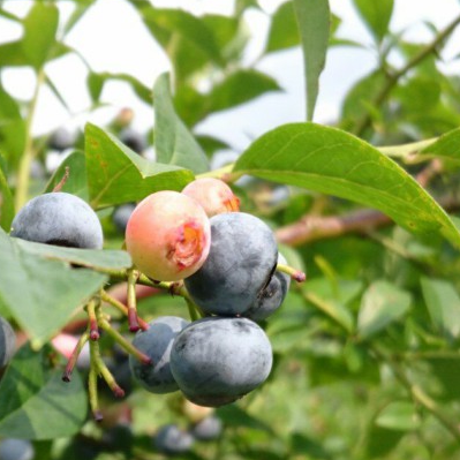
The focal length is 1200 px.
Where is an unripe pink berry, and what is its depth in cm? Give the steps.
Position in the image: (167, 236)
Edge pixels: (165, 280), (171, 191)
Apparent span = √((171 − 165)² + (280 − 191)²) = 89 px
Real span ≈ 1.2 cm
Distance = focal length × real span / apparent span = 1200 × 1.2 / 89 = 16.2 cm
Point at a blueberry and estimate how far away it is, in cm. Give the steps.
Position in the image: (235, 265)
Edge pixels: (212, 313), (256, 217)
Apparent span = √((256 − 212)² + (313 − 217)²) = 106 px
Real span ≈ 1.5 cm
Distance = focal length × real span / apparent span = 1200 × 1.5 / 106 = 17.0 cm
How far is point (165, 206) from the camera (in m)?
0.16
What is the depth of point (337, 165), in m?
0.18
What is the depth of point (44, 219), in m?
0.16
